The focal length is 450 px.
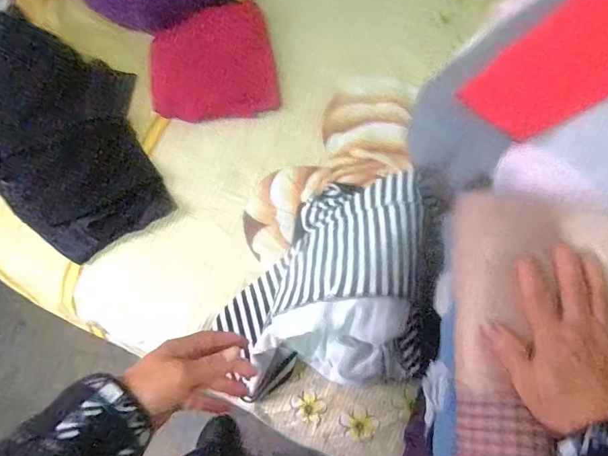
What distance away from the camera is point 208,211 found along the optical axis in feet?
2.144

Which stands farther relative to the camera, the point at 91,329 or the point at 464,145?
the point at 91,329

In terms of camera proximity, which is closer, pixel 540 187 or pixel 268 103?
pixel 540 187

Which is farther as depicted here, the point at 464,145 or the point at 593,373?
the point at 464,145

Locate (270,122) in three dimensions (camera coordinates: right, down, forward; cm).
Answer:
(-5.1, -16.0, 70.1)

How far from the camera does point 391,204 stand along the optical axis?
565 millimetres

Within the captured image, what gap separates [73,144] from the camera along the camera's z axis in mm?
646

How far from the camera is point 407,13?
0.777 meters

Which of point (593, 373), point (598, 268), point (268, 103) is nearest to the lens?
point (593, 373)

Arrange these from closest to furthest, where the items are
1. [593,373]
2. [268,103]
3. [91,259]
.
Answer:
[593,373] → [91,259] → [268,103]

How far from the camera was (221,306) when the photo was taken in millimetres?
598

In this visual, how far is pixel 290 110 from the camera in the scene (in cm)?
70.6

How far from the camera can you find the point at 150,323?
2.138 ft

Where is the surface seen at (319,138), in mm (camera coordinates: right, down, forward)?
(25, -134, 686)

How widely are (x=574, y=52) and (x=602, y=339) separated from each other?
292mm

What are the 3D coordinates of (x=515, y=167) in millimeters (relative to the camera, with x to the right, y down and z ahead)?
(220, -62, 465)

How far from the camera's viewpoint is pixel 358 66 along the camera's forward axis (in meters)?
0.741

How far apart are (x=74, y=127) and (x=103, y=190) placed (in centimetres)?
10.0

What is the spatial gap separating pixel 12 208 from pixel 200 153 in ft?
0.896

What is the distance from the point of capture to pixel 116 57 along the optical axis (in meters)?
0.773

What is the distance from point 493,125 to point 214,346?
356 millimetres

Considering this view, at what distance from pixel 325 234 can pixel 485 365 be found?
0.271 m

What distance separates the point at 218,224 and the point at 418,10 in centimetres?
49.6
